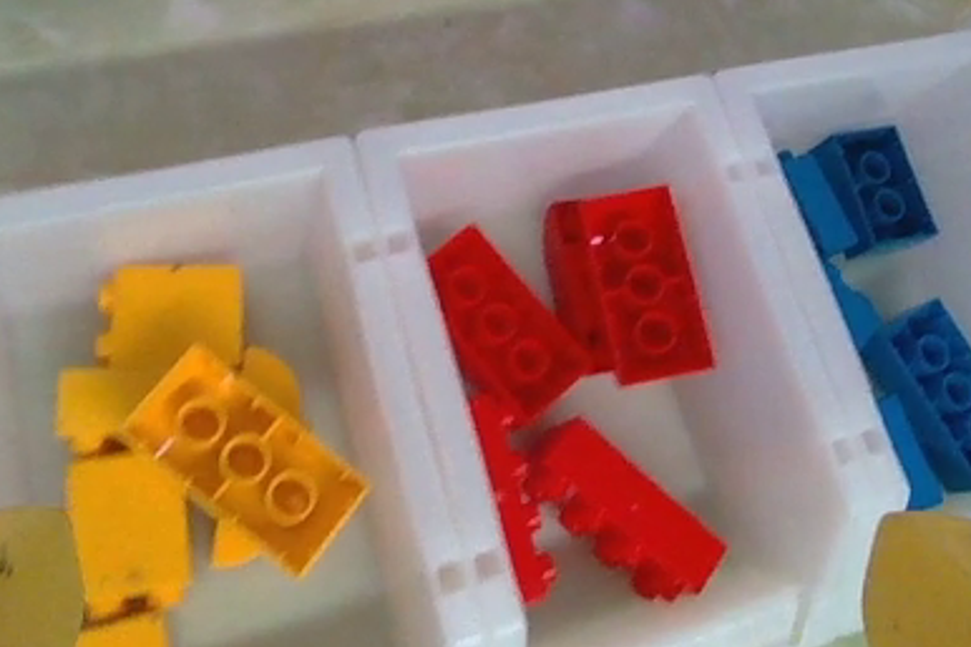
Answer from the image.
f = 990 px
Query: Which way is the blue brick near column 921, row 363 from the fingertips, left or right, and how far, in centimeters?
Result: Right by 16.6 centimeters.
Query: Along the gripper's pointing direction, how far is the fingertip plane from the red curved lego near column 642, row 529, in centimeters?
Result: 15.0 centimeters.
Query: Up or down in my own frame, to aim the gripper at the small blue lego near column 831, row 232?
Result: Down.
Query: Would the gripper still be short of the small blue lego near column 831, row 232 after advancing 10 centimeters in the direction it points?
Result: Yes.
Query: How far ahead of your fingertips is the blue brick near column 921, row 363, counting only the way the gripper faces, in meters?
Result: 0.222 meters.
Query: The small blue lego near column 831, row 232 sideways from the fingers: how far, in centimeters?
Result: Right by 13.1 centimeters.
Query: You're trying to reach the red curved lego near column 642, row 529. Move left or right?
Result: Right.
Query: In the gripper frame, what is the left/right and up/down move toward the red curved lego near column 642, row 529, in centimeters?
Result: Right by 5.3 centimeters, then down by 17.2 centimeters.
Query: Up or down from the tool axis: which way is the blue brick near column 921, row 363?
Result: Down.
